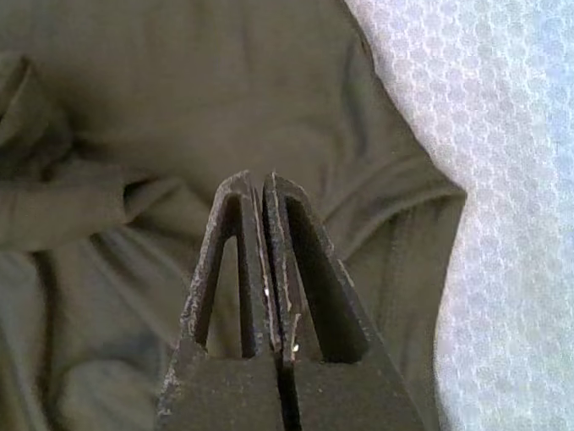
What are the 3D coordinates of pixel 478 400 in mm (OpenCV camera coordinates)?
(73, 71, 223)

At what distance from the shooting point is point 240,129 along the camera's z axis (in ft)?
0.75

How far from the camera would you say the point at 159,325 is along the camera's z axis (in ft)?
0.71

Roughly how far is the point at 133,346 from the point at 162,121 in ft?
0.32

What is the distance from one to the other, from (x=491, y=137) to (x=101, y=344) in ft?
0.59

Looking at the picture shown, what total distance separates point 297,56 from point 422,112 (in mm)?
56

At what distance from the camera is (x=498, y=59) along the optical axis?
0.23m

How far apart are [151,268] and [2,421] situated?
0.09m

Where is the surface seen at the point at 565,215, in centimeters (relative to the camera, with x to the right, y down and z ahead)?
(10.6, 0.0, 22.6)

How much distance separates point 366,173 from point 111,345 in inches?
5.02

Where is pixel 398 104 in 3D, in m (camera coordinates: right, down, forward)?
(0.044, -0.045, 0.228)

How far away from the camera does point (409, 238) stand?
0.22 metres

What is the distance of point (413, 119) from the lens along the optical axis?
0.747 ft

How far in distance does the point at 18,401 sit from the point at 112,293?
62 millimetres

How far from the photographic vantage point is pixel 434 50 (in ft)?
0.75

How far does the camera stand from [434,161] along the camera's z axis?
0.743 feet

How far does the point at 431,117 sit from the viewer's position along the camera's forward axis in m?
0.23

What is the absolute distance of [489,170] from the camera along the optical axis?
226mm
